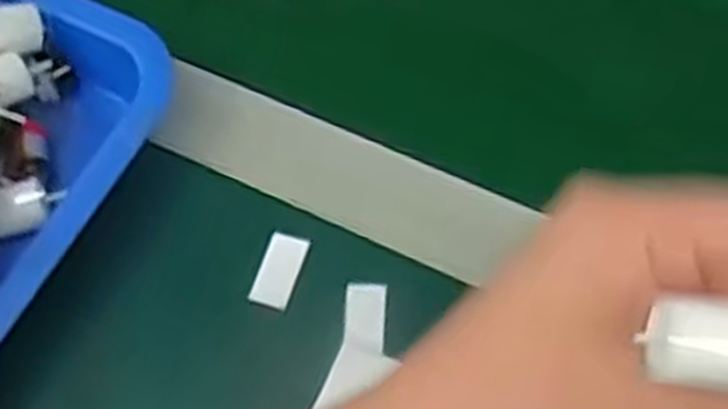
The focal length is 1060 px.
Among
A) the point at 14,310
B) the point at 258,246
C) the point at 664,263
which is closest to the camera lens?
the point at 664,263

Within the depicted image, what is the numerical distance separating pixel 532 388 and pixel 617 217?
4.9 cm

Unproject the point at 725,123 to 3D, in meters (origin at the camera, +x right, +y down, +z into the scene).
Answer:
(0.215, -0.048, 0.638)

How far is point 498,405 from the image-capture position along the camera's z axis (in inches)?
10.38

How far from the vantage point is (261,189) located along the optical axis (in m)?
0.437

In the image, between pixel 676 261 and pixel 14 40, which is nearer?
pixel 676 261

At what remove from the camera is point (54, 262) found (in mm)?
402

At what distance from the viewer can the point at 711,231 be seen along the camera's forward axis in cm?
27.2

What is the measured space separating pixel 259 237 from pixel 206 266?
0.082 feet

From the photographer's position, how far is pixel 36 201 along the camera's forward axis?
42.4cm

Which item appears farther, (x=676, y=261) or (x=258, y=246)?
(x=258, y=246)

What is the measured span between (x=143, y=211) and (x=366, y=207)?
0.298ft

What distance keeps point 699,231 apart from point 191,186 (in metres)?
0.222

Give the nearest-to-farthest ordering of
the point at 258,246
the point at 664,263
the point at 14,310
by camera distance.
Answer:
the point at 664,263 → the point at 14,310 → the point at 258,246

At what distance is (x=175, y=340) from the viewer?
41.7 cm

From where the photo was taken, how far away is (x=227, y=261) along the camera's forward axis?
0.428 meters

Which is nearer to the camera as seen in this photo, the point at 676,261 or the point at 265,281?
the point at 676,261

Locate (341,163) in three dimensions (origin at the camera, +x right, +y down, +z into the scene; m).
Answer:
(-0.010, -0.017, 0.444)

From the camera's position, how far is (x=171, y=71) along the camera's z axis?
43.9 centimetres

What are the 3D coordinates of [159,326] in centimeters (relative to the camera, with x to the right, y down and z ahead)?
(-8.0, 4.8, 41.6)

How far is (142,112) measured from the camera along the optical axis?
430 millimetres

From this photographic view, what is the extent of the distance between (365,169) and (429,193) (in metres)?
0.029

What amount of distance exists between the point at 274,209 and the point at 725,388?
22.6 centimetres
